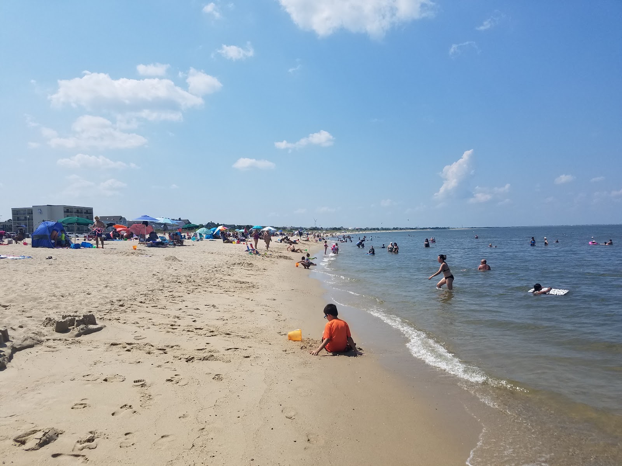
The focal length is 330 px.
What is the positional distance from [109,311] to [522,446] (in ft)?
24.3

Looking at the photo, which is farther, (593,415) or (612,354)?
(612,354)

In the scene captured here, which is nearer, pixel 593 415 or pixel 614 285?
pixel 593 415

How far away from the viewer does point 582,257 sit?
28.9m

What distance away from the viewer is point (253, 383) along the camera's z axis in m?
4.51

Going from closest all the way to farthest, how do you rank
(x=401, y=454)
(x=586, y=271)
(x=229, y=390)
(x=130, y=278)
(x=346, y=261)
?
(x=401, y=454) → (x=229, y=390) → (x=130, y=278) → (x=586, y=271) → (x=346, y=261)

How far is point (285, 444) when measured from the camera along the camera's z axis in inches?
130

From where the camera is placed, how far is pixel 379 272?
20.2 m

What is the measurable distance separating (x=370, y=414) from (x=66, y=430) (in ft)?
10.6

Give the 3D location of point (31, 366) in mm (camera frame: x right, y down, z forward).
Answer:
(-3629, 1730, 4270)

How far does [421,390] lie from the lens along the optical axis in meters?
4.87

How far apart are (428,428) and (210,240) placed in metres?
37.2

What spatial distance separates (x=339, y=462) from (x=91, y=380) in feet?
10.3

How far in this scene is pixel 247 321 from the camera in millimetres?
7746

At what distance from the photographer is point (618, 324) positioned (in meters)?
8.48

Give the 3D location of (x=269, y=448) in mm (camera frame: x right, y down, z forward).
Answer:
(-405, 2091, 3182)

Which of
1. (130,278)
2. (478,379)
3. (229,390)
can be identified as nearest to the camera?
(229,390)

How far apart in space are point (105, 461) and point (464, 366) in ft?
17.8

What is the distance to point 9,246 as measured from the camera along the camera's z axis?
21.7 metres

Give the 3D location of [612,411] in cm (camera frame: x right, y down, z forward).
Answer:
(395, 235, 432)

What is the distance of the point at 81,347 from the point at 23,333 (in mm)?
890

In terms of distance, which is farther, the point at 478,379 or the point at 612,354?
the point at 612,354

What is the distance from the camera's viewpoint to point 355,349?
20.4 feet
